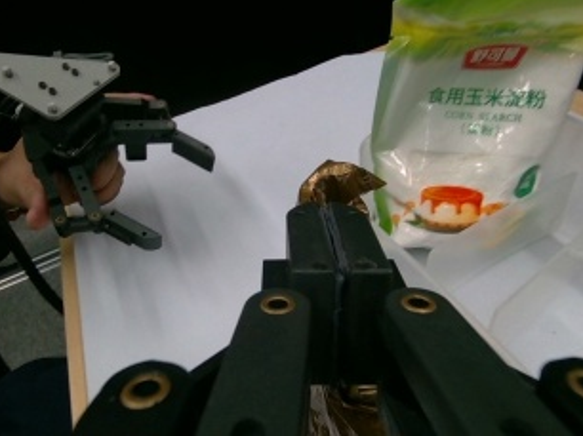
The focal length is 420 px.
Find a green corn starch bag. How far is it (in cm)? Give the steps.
Location: (486, 52)
Opposite edges: (391, 40), (557, 129)
Size in the image = sqrt((557 - 391)**2 + (129 - 40)**2) = 188 px
True size ~ 12.2 cm
Distance from the camera = focal length * true size / size in the image = 420 * 12.2 / 188 = 27.3 cm
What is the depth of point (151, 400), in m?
0.053
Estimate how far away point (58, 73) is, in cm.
28.4
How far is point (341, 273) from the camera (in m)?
0.082
